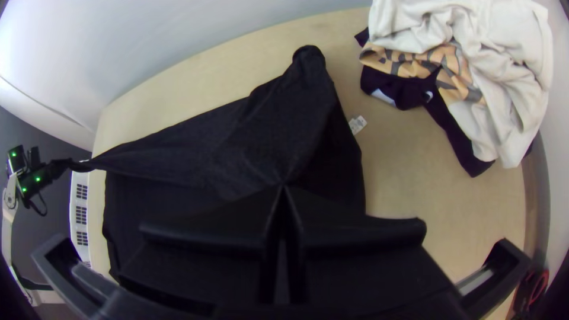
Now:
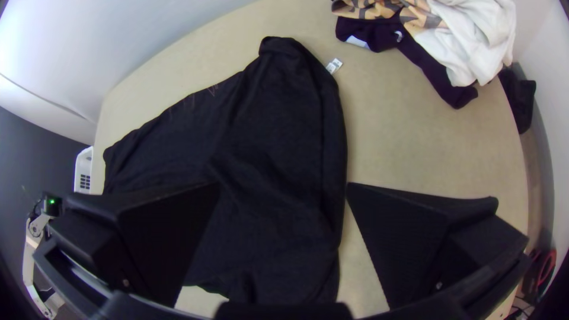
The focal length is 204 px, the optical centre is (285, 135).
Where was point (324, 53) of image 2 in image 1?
[346, 105]
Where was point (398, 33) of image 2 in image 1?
[429, 94]
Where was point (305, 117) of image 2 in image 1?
[324, 185]
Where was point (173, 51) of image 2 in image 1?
[176, 74]
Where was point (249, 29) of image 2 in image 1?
[261, 62]
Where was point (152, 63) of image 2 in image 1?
[154, 82]
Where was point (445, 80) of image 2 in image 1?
[468, 149]
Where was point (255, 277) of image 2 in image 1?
out of view
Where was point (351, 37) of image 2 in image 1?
[377, 91]
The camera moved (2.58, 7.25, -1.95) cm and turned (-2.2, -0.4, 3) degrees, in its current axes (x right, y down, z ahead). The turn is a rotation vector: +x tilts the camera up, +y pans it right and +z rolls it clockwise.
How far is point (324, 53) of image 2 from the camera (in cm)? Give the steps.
In image 1: (346, 105)
Lens distortion: too large to triangulate
Depth ≈ 30.1 cm
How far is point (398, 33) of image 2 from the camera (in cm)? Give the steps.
In image 1: (429, 94)
Lens distortion: too large to triangulate
Depth ≈ 22.7 cm
